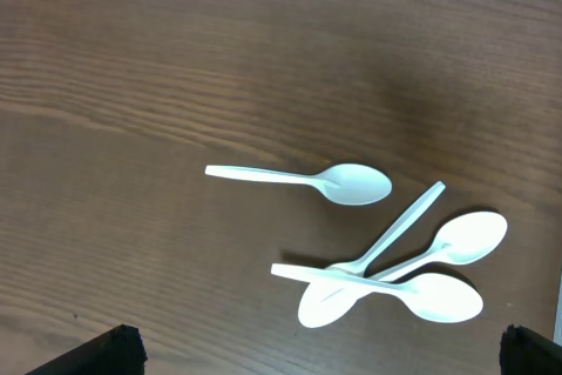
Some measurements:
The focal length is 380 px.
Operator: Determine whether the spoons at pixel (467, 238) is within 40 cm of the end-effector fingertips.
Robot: yes
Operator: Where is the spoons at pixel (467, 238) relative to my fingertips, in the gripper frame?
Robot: right by 12.5 cm, down by 8.6 cm, forward by 20.3 cm
